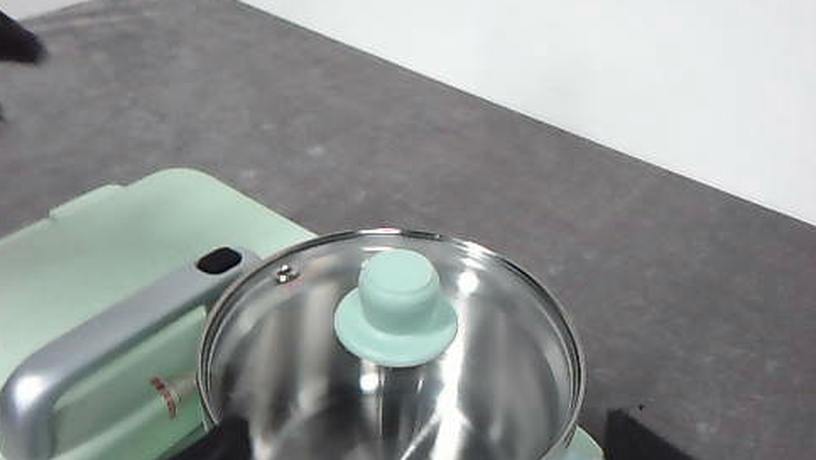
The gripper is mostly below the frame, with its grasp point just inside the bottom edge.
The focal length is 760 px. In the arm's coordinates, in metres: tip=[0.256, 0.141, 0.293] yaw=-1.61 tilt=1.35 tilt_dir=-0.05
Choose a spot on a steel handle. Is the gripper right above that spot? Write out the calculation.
Steel handle: at (88, 352)
Going straight down, the gripper lands: below the picture
Gap right in the picture: about -0.137 m
Gap up in the picture: about 0.159 m
Picture right, in the arm's axes = (cos(yaw), sin(yaw)) = (cos(-1.61), sin(-1.61)) = (-0.039, -0.999)
Picture up, in the arm's axes = (-sin(yaw), cos(yaw)) = (0.999, -0.039)
Move = gap right * picture right + gap up * picture up = -0.137 * (-0.039, -0.999) + 0.159 * (0.999, -0.039) = (0.164, 0.131) m
Target = tip + move = (0.256, 0.141) + (0.164, 0.131) = (0.420, 0.272) m
Length of the move = sqrt(0.164^2 + 0.131^2) = 0.210 m
Lined up (within 0.02 m)? 0.210 >= 0.02, so no
